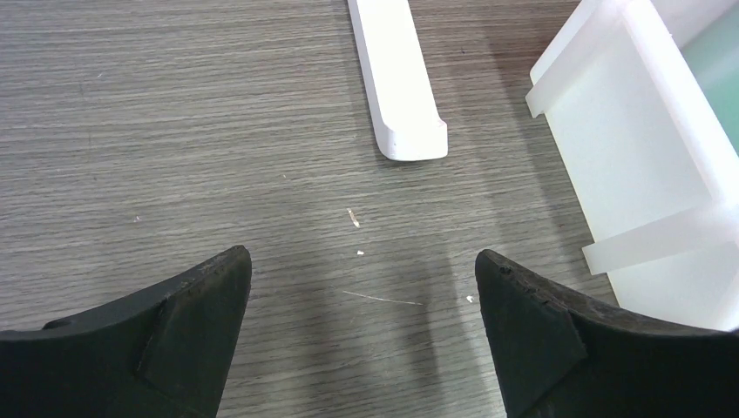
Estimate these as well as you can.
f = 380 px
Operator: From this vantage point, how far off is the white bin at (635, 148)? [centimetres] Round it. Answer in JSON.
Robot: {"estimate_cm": 15}
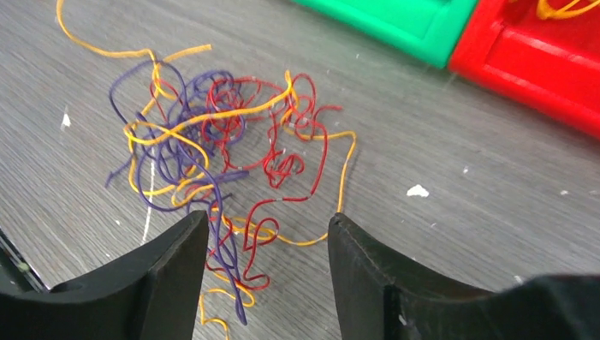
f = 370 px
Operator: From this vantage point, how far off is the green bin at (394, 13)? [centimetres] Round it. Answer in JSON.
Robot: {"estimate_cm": 20}
